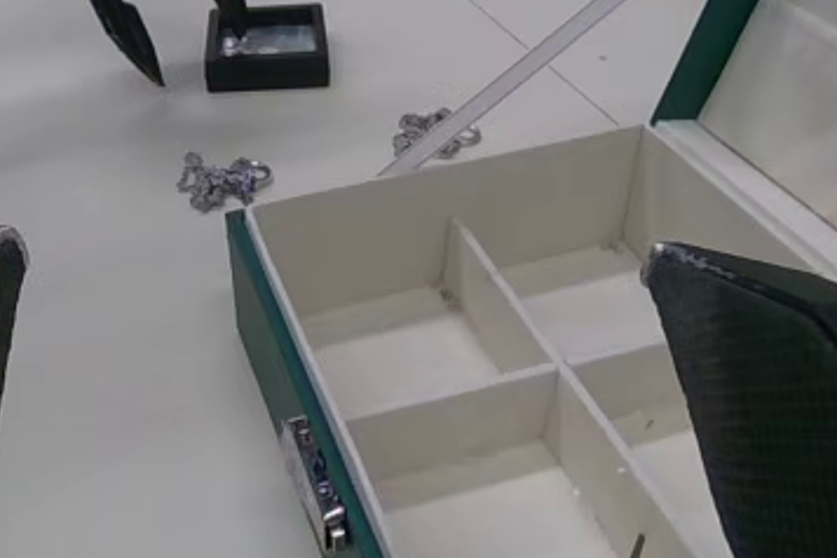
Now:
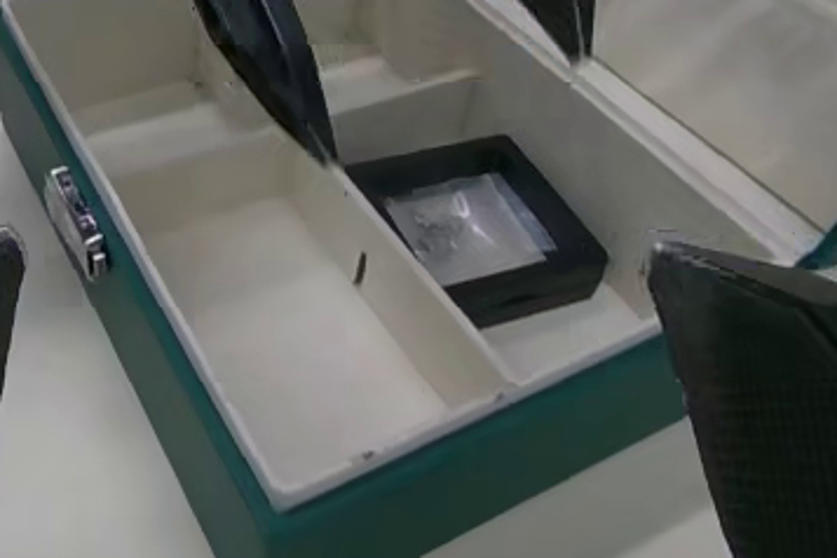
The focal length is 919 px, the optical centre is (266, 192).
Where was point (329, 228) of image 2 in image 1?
[594, 490]
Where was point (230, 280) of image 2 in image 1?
[477, 543]
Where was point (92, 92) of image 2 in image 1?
[331, 299]
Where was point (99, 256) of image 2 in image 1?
[338, 532]
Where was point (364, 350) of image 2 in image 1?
out of view
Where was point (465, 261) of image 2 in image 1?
hidden
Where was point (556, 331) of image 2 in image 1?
out of view
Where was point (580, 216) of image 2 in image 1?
out of view
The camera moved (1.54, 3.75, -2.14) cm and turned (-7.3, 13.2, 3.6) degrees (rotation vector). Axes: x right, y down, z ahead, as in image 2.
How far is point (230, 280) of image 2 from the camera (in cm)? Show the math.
Same point in image 1: (477, 543)
Lens distortion: small
With the camera's turn undone = (477, 543) rotated by (7.3, -13.2, -3.6) degrees = (274, 400)
Parallax in y = 400 − 280 = 120 px
Pixels from centre = 400 − 192 = 208 px
Depth = (focal length × move down − pixels from centre × move ahead) / parallax = (919 × 3.75 − 208 × (-2.14)) / 120 = (3446.25 − (-445.12)) / 120 = 3891.37 / 120 = 32.4 cm
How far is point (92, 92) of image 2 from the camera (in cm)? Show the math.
Same point in image 1: (331, 299)
Lens distortion: small
With the camera's turn undone = (331, 299) rotated by (7.3, -13.2, -3.6) degrees = (121, 184)
Parallax in y = 184 − 92 = 92 px
Pixels from centre = 184 − 192 = -8 px
Depth = (focal length × move down − pixels from centre × move ahead) / parallax = (919 × 3.75 − (-8) × (-2.14)) / 92 = (3446.25 − 17.12) / 92 = 3429.13 / 92 = 37.3 cm
